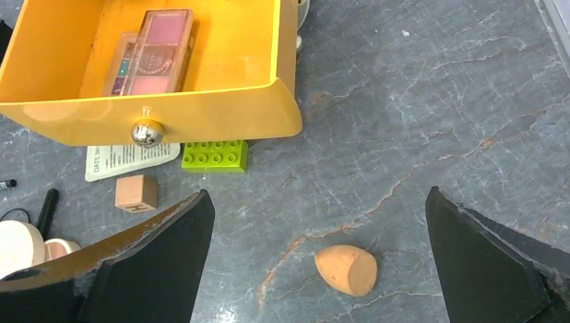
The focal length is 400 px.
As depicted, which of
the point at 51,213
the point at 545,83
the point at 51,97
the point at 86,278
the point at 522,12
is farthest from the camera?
the point at 51,213

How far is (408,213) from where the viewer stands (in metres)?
0.37

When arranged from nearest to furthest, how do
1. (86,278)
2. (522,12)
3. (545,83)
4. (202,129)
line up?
(86,278)
(202,129)
(545,83)
(522,12)

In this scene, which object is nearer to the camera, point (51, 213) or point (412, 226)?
point (412, 226)

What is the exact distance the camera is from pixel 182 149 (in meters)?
0.46

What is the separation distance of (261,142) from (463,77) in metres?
0.23

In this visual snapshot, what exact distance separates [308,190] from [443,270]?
0.913ft

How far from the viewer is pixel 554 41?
39.7cm

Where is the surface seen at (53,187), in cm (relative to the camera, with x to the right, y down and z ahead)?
(-26.1, 3.0, 47.9)

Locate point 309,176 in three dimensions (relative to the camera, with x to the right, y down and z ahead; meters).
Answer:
(0.026, 0.015, 0.407)

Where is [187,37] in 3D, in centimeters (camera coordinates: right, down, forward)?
(-8.5, -10.9, 35.8)

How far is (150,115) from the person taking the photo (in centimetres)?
30.1

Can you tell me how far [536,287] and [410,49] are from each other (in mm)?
404

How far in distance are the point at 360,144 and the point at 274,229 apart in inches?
4.80

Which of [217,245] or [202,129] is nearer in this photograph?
[202,129]

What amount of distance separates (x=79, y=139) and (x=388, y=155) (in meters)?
0.28

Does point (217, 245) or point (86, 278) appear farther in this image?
point (217, 245)

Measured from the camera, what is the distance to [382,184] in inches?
15.18

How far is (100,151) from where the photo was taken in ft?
1.56

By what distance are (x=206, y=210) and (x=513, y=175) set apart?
12.73 inches

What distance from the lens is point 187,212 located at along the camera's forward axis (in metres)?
0.12

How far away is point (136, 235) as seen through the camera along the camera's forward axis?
0.10 meters

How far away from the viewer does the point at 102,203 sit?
0.46 metres
